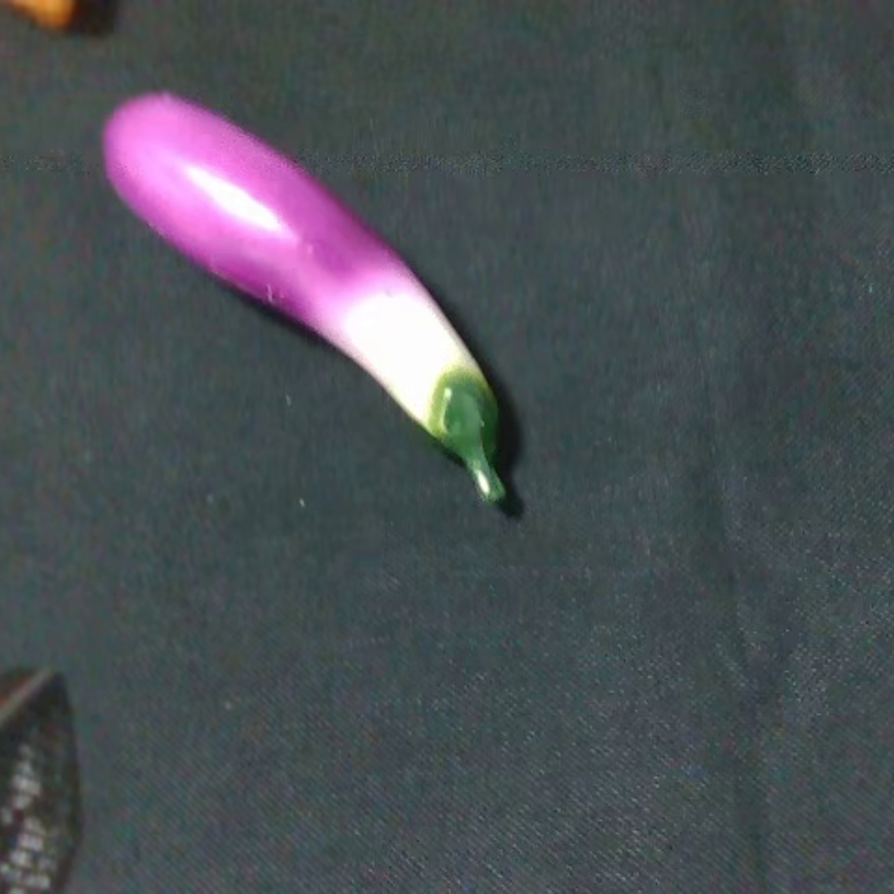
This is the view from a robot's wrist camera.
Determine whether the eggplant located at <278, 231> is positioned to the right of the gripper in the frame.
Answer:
no
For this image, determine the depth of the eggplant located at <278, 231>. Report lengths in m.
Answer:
0.371 metres
